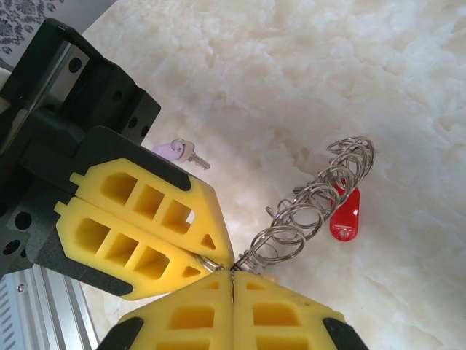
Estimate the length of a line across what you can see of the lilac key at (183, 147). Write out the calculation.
Real size ≈ 2.7 cm
Endpoints: (180, 162), (185, 140)
Size in pixels = √((185 − 180)² + (162 − 140)²) = 23 px
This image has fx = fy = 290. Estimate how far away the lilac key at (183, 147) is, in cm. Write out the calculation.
Distance from the camera = focal length × real size / size in pixels = 290 × 2.7 / 23 = 34.0 cm
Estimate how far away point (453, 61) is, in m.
0.252
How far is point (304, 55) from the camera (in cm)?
31.8
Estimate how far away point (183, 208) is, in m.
0.113
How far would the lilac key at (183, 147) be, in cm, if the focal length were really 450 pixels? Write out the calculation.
Distance from the camera = focal length × real size / size in pixels = 450 × 2.7 / 23 = 52.8 cm
